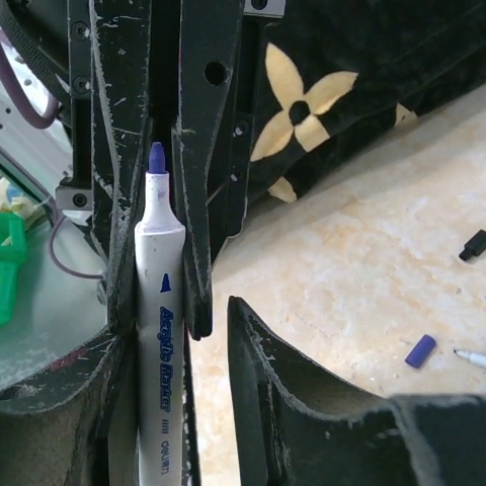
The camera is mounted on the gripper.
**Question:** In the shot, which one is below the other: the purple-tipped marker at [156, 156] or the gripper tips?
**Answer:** the gripper tips

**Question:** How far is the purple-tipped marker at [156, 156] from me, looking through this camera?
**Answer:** about 0.12 metres

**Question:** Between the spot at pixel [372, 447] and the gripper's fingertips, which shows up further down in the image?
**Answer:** the spot at pixel [372, 447]

